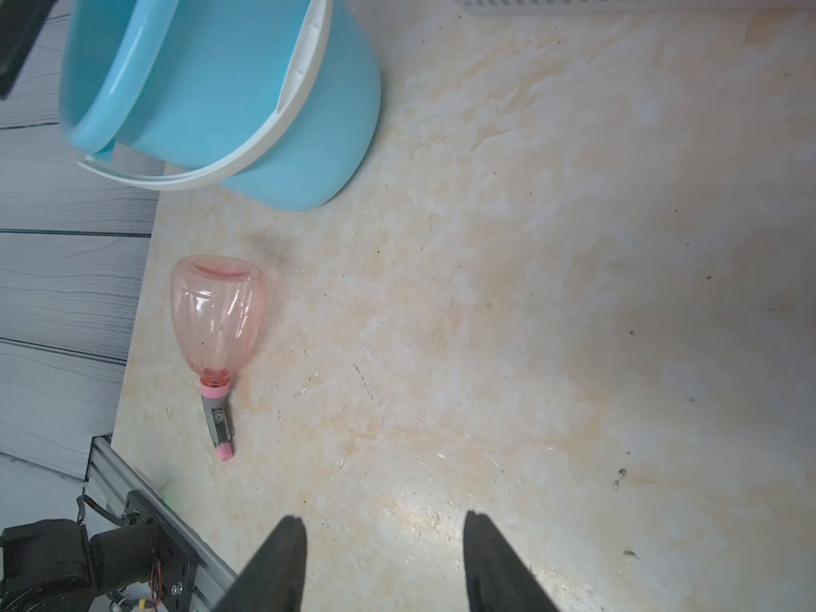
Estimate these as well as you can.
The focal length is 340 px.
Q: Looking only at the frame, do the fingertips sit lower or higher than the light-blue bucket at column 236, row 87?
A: Lower
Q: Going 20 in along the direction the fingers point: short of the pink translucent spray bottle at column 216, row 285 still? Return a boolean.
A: False
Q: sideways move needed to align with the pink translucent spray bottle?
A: 6.0 in left
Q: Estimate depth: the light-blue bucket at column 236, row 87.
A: 8.0 in
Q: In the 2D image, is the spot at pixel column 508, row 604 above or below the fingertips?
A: Below
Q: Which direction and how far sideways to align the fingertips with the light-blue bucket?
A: 3.5 in left
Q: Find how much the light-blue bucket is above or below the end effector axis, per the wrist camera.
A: 4.5 in up
